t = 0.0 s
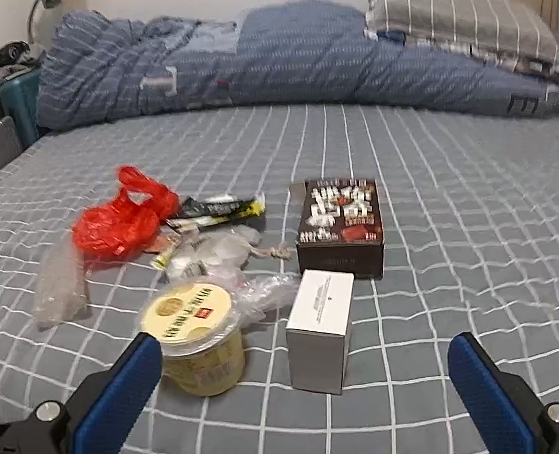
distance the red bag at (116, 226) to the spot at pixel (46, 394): 22.7cm
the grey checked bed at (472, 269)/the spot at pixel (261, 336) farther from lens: the grey checked bed at (472, 269)
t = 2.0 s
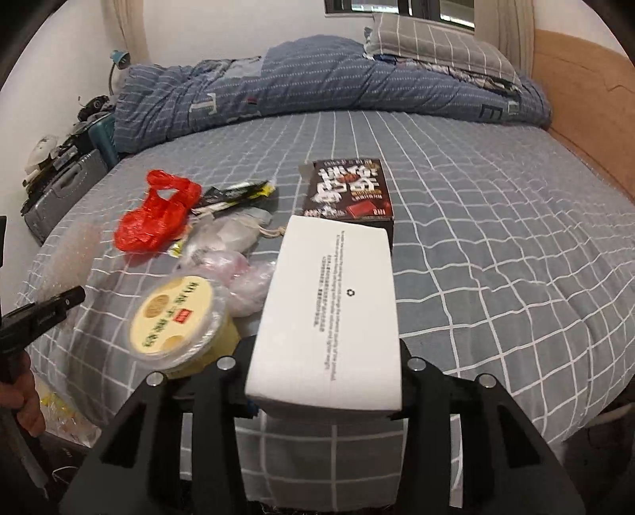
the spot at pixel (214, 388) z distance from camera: 6.5cm
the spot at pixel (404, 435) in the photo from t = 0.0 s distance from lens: 22.3cm
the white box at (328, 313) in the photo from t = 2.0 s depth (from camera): 8.5cm
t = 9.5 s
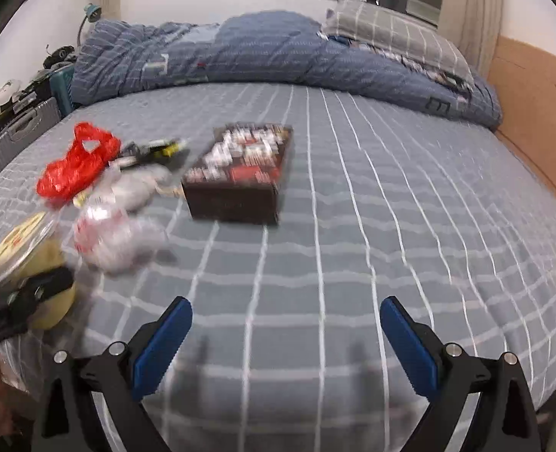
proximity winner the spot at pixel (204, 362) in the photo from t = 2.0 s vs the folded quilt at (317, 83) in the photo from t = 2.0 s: the spot at pixel (204, 362) in the photo from t = 2.0 s
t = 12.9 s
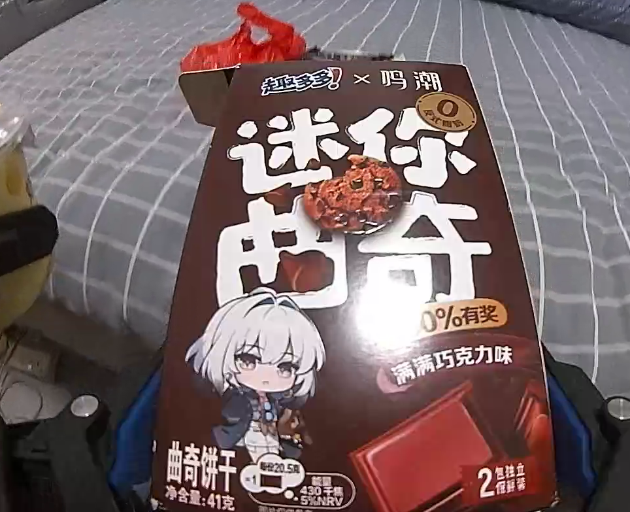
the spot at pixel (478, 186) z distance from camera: 10.4cm
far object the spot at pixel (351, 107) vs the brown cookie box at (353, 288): the spot at pixel (351, 107)
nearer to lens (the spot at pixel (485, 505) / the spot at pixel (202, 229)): the spot at pixel (485, 505)
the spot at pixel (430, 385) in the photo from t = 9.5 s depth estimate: 5.1cm
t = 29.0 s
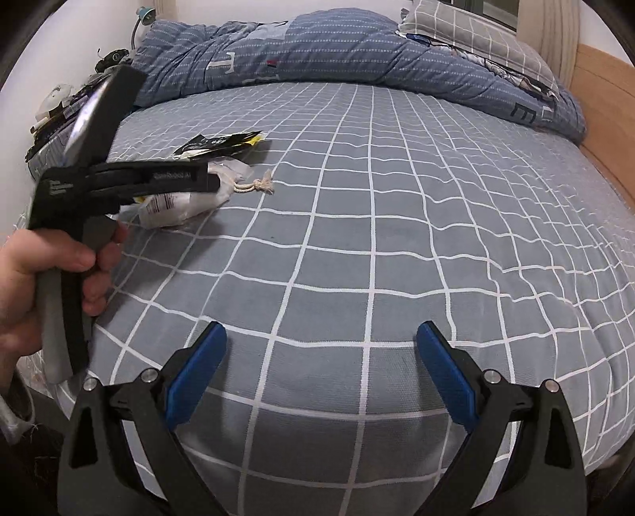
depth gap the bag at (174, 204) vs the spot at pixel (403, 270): 2.6cm
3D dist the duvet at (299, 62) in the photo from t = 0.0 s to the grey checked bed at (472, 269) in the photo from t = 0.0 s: 76.9cm
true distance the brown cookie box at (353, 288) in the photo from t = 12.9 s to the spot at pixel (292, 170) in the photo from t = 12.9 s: 4.0cm
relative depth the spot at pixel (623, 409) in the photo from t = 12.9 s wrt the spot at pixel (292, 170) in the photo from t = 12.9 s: -4.8cm
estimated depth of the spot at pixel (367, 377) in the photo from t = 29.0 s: 11.3cm
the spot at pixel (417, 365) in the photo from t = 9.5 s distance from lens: 6.3cm
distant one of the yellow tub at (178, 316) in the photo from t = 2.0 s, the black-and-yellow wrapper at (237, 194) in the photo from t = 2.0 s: the black-and-yellow wrapper
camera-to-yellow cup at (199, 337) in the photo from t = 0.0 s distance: 23.4cm
